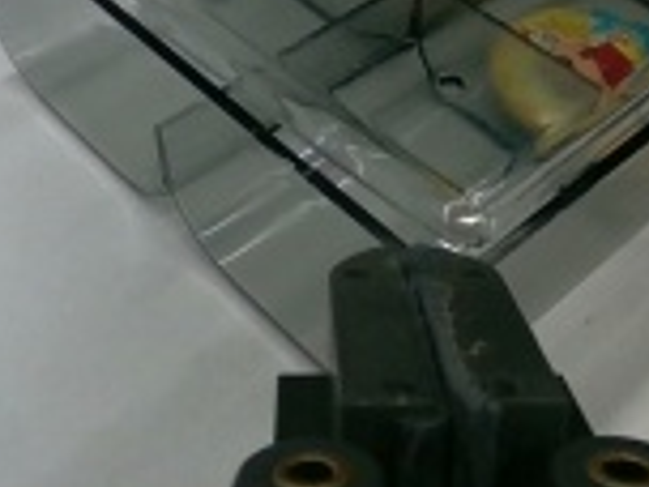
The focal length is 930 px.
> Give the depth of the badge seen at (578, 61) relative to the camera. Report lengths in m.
0.189 m
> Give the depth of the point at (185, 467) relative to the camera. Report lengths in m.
0.142 m
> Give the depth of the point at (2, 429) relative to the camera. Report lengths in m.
0.146 m
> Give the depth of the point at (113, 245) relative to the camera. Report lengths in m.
0.169 m
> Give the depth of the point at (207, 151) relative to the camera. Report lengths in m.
0.138 m
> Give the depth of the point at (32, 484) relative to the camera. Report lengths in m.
0.140 m
